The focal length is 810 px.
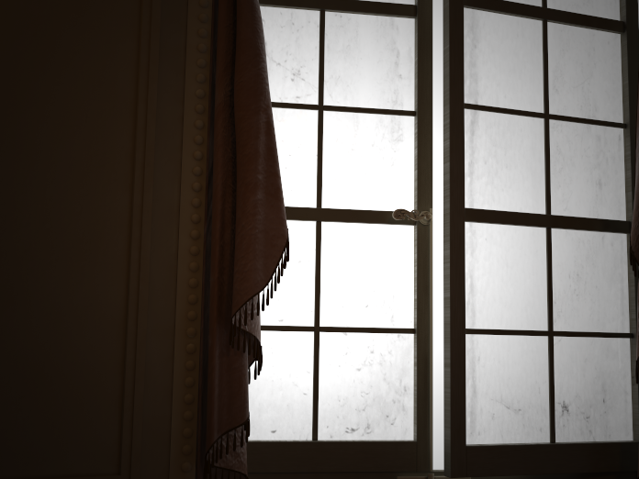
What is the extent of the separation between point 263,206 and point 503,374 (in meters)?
0.85

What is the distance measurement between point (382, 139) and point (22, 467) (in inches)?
50.5

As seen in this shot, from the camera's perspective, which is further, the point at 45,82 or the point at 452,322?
the point at 452,322

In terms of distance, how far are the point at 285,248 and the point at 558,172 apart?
0.94 m

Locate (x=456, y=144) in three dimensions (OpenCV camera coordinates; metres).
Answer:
(0.38, -0.26, 2.24)

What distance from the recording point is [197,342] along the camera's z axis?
193 centimetres

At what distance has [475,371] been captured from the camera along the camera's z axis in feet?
7.22

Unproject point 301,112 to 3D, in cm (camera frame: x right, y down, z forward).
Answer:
(-5, -36, 232)

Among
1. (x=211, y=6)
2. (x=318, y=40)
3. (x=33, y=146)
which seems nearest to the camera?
(x=33, y=146)

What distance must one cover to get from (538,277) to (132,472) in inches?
47.9

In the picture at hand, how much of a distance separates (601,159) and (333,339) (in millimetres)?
968

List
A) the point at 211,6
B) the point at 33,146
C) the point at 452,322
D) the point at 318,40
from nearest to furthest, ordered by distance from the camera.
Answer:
the point at 33,146 < the point at 211,6 < the point at 452,322 < the point at 318,40

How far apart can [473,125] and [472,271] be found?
1.35ft

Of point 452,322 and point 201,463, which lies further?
point 452,322

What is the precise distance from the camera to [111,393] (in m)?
1.84

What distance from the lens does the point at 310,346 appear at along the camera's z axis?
224cm

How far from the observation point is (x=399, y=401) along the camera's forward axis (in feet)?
7.41

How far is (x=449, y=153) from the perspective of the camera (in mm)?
2235

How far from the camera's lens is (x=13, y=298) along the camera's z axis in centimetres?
178

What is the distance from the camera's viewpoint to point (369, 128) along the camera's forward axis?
92.5 inches

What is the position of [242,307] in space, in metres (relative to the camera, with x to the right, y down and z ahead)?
(-0.18, 0.16, 1.89)

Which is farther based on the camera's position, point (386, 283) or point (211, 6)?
point (386, 283)

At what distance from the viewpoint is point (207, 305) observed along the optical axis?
2.00 meters
